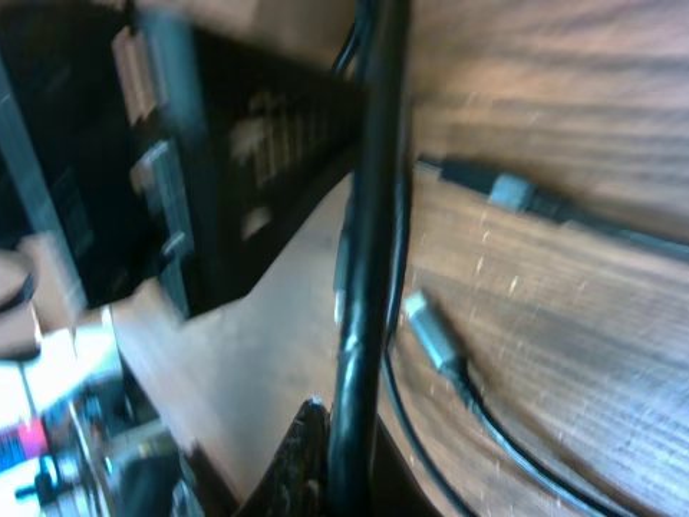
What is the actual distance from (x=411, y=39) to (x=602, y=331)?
0.343 ft

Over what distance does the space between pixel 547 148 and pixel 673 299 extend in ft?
0.154

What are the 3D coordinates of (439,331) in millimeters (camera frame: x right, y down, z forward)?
(34, 26, 165)

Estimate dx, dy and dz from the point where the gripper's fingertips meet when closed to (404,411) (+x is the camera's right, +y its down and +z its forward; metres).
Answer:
(0.024, 0.029, 0.098)

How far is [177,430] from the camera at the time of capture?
1.774ft

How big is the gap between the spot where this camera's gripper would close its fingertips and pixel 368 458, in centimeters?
2.7

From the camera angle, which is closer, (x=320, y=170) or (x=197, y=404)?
(x=320, y=170)

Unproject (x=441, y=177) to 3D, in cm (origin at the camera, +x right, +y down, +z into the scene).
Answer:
(3.2, -2.6, 15.1)

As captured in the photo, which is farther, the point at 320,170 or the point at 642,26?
the point at 320,170

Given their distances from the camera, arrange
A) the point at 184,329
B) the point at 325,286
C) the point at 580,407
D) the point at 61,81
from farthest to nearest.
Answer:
the point at 184,329
the point at 325,286
the point at 580,407
the point at 61,81

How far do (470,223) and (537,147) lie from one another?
0.032 m

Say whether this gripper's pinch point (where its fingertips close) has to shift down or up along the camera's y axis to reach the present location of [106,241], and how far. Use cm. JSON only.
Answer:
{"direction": "up", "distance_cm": 3.8}

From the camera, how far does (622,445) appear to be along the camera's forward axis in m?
0.122

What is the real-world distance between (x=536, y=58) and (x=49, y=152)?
0.114 meters

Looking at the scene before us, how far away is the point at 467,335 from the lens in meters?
0.157

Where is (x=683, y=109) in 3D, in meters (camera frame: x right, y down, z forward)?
(0.071, -0.031, 0.096)

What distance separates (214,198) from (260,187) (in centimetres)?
1.4

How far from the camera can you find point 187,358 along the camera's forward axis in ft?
1.449

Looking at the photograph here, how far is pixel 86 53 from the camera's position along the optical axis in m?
0.090

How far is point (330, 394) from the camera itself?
238 mm

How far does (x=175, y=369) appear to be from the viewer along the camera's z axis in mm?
481

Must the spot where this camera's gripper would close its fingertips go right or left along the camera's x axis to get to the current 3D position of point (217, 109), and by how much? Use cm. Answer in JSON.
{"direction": "left", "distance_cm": 2.6}

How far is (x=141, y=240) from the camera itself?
11.1 centimetres

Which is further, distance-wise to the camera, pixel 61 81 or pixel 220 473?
pixel 220 473

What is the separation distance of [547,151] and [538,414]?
78mm

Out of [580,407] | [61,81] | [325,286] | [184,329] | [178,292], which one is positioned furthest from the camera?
[184,329]

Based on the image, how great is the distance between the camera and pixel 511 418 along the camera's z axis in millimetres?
149
